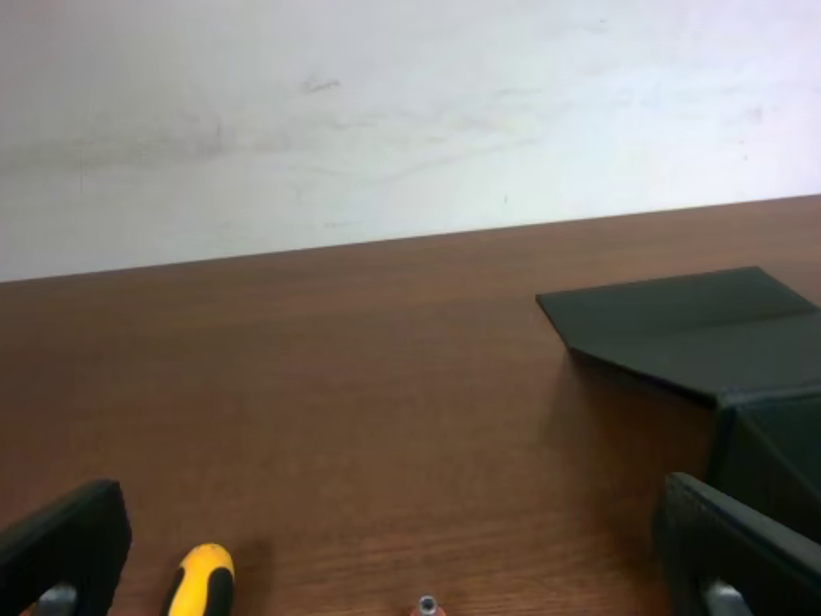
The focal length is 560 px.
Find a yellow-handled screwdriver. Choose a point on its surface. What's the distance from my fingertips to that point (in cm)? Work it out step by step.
Where the fingertips would meet: at (388, 506), depth: about 9.5 cm
Yellow-handled screwdriver: at (211, 582), depth: about 24.1 cm
Forward = object depth - fingertip depth = 24.1 - 9.5 = 14.6 cm
Right of the fingertips: about -7.9 cm
Down from the fingertips: about 8.6 cm
Total distance = sqrt(forward^2 + right^2 + down^2) = sqrt(14.6^2 + (-7.9)^2 + 8.6^2) = 18.7 cm
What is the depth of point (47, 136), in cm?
55.7
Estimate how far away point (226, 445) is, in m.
0.361
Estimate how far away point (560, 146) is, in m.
0.601
